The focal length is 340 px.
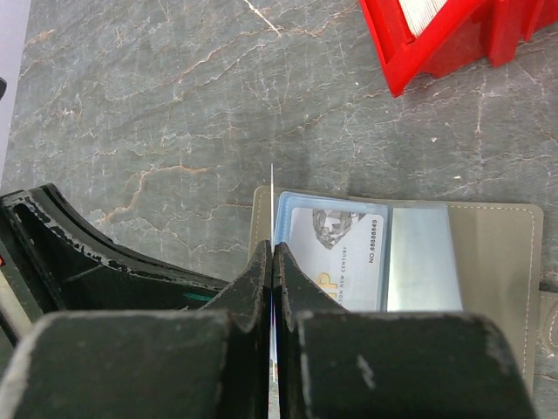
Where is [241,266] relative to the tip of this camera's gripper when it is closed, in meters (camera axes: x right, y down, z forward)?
(-0.025, 0.025, 0.110)

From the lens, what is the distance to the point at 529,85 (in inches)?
7.07

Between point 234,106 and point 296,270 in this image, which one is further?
point 234,106

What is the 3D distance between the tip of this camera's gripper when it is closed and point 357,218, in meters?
0.068

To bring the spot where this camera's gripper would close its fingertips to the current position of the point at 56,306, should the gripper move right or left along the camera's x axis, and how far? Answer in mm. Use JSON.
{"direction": "left", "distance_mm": 81}

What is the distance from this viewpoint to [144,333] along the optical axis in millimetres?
33

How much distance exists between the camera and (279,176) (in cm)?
24.9

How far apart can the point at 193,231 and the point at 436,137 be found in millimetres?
193

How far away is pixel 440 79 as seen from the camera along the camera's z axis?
20.1 centimetres

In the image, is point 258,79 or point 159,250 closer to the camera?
point 258,79

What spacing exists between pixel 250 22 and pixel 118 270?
0.725 feet

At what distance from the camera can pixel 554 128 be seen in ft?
0.569

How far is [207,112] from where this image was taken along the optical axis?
0.286 meters

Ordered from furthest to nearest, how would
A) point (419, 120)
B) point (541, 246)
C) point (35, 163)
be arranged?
point (35, 163) → point (419, 120) → point (541, 246)

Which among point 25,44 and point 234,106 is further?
point 25,44

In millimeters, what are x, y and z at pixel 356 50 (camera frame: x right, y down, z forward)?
(53, -107, 227)

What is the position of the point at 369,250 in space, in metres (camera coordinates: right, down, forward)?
(0.053, 0.023, 0.197)

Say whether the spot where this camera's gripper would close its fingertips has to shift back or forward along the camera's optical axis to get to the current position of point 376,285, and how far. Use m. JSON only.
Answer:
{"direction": "forward", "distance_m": 0.047}

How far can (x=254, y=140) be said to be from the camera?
0.261 metres

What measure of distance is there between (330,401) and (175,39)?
34.5 centimetres

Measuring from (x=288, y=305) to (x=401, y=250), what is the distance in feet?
0.466

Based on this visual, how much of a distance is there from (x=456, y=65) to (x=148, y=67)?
0.269m

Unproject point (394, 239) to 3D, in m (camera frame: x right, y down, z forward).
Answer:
(0.071, 0.017, 0.207)

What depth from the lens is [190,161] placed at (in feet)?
0.956

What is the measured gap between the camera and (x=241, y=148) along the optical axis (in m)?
0.267

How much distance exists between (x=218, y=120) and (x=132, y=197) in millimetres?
117

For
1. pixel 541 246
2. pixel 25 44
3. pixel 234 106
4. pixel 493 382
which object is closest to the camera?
pixel 493 382
